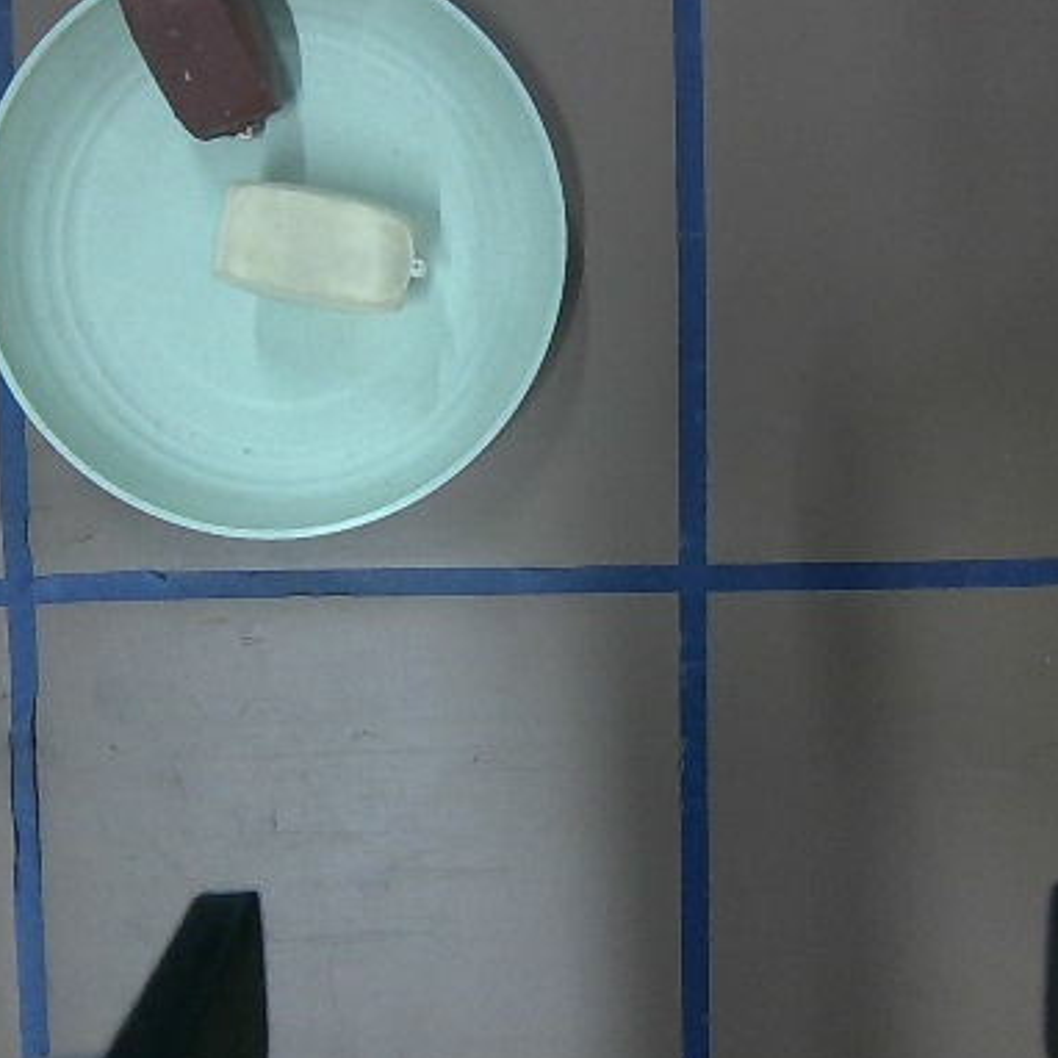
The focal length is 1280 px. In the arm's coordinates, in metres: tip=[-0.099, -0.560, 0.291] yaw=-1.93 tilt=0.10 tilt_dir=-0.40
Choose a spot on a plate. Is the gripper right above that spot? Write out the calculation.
Plate: at (294, 414)
Going straight down, the gripper lands at: (587, 609)
Error right in the image ≈ -0.103 m
Error up in the image ≈ 0.071 m
Image right, in the arm's axes = (cos(yaw), sin(yaw)) = (cos(-1.93), sin(-1.93)) = (-0.352, -0.936)
Image up, in the arm's axes = (-sin(yaw), cos(yaw)) = (0.936, -0.352)
Move = error right × image right + error up × image up = -0.103 × (-0.352, -0.936) + 0.071 × (0.936, -0.352) = (0.103, 0.071) m
Goal = tip + move = (-0.099, -0.560) + (0.103, 0.071) = (0.004, -0.489) m
Length of the move = √(0.103² + 0.071²) = 0.125 m
Lined up (within 0.02 m)? 0.125 ≥ 0.02, so no
